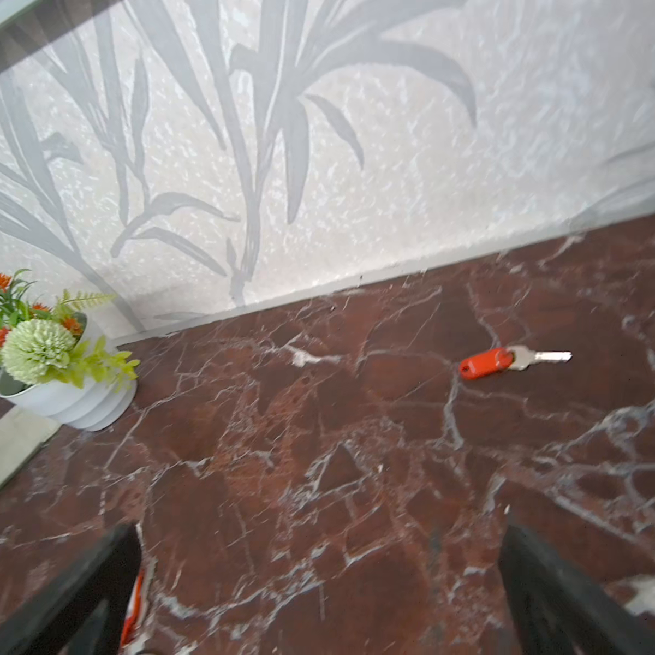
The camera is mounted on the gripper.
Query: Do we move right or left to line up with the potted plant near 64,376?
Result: left
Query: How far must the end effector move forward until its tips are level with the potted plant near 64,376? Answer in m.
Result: 0.277 metres
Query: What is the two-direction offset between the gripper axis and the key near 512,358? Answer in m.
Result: 0.191 metres right, 0.093 metres down
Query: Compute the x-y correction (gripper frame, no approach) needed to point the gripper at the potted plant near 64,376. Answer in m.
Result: 0.267 metres left, 0.134 metres down
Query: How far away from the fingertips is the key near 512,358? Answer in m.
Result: 0.320 metres
